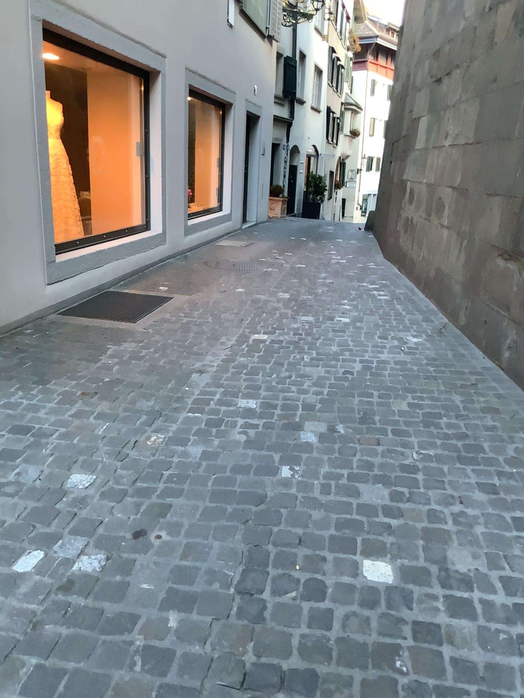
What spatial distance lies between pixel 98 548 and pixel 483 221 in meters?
3.46

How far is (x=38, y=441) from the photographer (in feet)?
8.34

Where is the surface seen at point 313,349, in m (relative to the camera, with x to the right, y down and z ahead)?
(0.36, 0.05, 3.90)

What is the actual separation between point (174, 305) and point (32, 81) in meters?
1.96

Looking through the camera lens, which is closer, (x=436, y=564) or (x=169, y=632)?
(x=169, y=632)

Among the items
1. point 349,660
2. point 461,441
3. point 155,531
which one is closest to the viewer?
point 349,660

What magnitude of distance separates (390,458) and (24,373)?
207 cm

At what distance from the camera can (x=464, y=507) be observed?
2.13 meters

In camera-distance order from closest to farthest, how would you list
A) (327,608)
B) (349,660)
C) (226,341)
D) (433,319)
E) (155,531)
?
1. (349,660)
2. (327,608)
3. (155,531)
4. (226,341)
5. (433,319)

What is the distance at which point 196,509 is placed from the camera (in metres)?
2.13

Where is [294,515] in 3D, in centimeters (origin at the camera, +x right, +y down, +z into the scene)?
(12, 63, 209)

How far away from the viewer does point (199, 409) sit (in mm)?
2973

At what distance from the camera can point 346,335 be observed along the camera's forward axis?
421 cm

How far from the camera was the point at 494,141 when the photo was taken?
407 cm

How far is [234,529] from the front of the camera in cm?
201

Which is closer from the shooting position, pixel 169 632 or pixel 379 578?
pixel 169 632

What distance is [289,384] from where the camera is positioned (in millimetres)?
3293

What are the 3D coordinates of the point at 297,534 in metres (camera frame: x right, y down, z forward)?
(0.12, 0.66, 1.98)

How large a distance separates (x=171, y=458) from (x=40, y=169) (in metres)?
2.52

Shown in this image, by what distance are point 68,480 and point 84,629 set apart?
2.57 ft

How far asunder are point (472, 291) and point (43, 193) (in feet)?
10.3

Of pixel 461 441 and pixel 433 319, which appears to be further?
pixel 433 319

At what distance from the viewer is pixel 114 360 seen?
11.7ft
